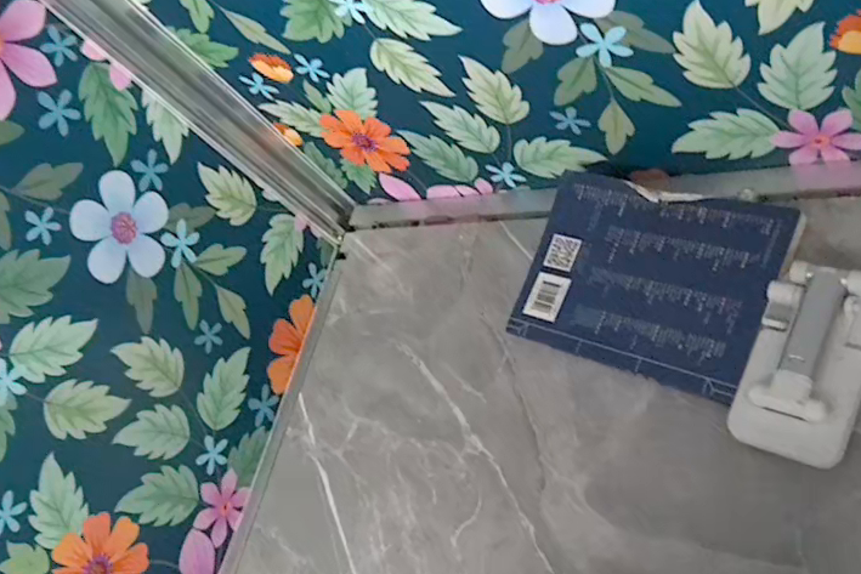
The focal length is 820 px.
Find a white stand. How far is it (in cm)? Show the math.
Location: (825, 312)
Edges: (780, 454), (839, 270)
Span in pixels = sqrt((839 - 780)^2 + (454 - 270)^2) = 193 px
True span: about 10.7 cm
Distance = focal length * true span / span in pixels = 820 * 10.7 / 193 = 45.5 cm
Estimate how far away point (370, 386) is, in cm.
69.2
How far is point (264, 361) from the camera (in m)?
0.813
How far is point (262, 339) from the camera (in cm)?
81.3
